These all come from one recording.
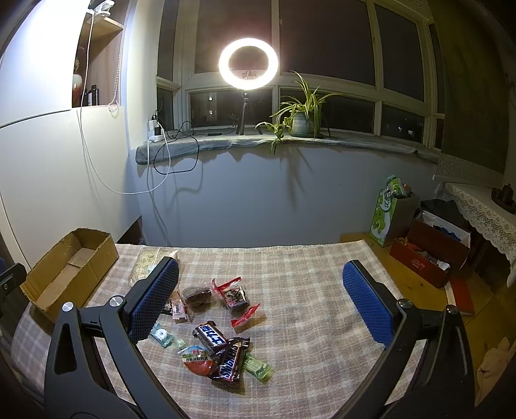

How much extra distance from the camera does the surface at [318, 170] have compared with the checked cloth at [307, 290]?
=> 45.4 cm
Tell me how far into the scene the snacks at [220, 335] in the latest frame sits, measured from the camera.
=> 21.0 cm
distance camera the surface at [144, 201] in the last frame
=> 81.3 cm
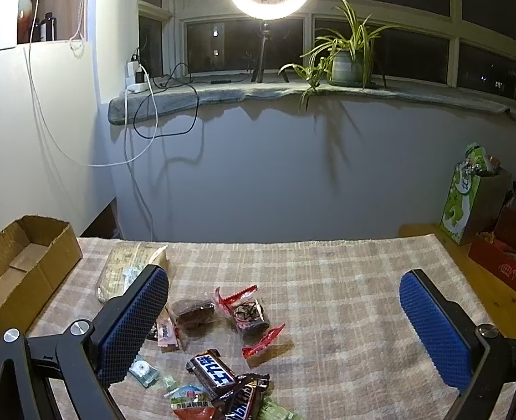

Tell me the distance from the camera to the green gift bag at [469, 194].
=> 66.6 cm
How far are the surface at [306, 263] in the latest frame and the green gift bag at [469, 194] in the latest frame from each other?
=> 63.7 cm
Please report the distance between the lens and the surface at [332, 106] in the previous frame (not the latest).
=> 137.2 cm
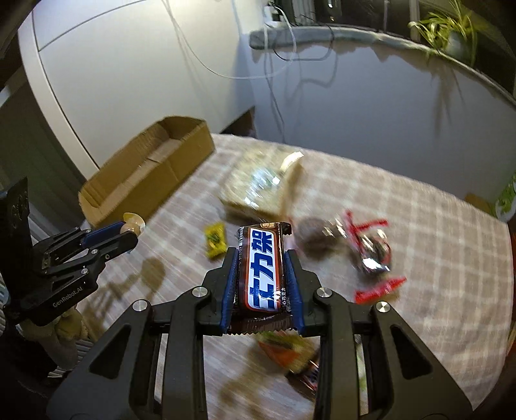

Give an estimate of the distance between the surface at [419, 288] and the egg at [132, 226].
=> 31.8 cm
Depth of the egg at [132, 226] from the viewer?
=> 17.8 cm
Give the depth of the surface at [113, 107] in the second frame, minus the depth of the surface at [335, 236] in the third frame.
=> 53.0 cm
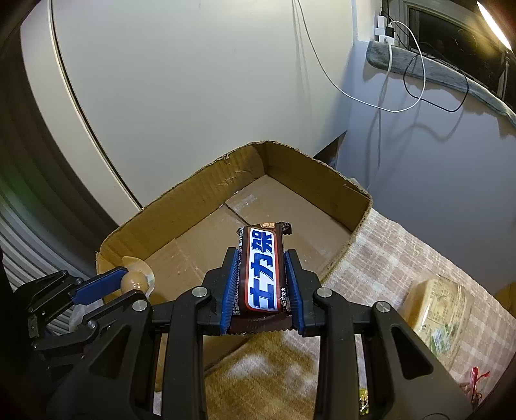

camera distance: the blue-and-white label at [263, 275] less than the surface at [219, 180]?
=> Yep
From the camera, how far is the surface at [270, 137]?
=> 36.3 cm
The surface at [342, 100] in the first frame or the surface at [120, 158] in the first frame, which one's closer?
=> The surface at [120, 158] in the first frame
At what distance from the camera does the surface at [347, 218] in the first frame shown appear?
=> 86.4 cm
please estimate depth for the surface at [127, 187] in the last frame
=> 21.3 cm
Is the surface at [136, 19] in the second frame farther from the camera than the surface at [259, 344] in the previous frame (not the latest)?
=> Yep
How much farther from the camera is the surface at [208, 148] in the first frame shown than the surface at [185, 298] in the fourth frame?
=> 65.3 cm
